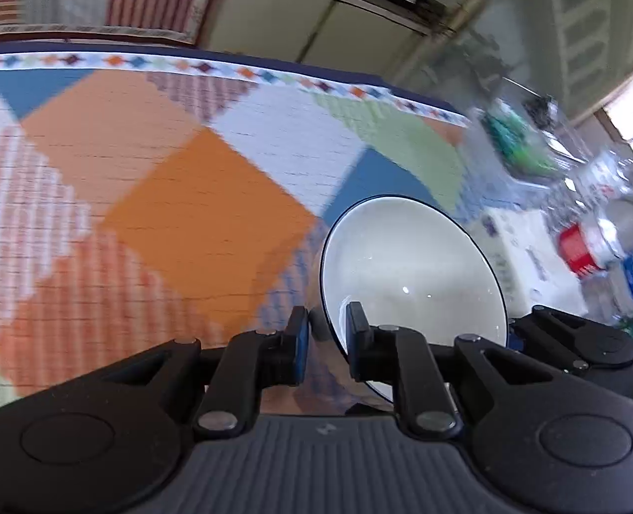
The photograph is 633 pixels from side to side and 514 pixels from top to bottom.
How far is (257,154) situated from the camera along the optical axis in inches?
11.78

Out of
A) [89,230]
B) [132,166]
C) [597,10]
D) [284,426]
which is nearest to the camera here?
[284,426]

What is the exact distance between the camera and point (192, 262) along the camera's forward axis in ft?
0.777

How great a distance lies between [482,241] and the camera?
347mm

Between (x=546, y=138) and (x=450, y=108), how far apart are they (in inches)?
7.38

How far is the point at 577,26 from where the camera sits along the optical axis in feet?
1.835

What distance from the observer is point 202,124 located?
0.287 m

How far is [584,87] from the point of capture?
1.919 ft

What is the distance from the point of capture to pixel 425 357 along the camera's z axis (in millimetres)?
87

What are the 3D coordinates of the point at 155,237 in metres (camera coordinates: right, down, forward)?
(-0.107, -0.012, 0.231)

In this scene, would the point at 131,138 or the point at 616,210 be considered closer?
the point at 131,138

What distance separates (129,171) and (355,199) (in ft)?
0.623

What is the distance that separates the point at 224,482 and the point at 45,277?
0.207m

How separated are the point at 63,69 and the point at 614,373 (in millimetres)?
465

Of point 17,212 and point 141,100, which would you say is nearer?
point 17,212

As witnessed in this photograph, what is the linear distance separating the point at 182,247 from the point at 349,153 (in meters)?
0.190

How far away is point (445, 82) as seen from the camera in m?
0.961

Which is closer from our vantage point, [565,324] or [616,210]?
[565,324]

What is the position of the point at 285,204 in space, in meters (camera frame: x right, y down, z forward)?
(-0.024, -0.041, 0.290)

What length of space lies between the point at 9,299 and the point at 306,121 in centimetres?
29.7

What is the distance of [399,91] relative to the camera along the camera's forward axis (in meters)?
0.450

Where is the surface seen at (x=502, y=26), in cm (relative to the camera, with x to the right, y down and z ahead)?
(48.0, -58.5, 73.3)

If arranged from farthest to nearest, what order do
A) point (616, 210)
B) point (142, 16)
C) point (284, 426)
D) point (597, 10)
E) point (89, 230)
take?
point (142, 16)
point (597, 10)
point (616, 210)
point (89, 230)
point (284, 426)
